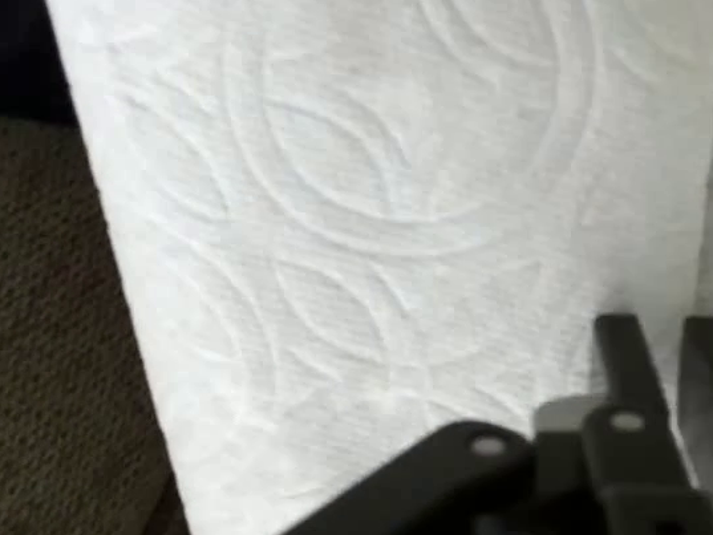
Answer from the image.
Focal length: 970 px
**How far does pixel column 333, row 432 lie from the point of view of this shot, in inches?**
~7.3 inches

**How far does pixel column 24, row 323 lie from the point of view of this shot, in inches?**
~10.6 inches

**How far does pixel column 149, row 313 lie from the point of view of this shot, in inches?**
~7.4 inches

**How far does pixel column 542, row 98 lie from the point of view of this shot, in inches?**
~6.2 inches

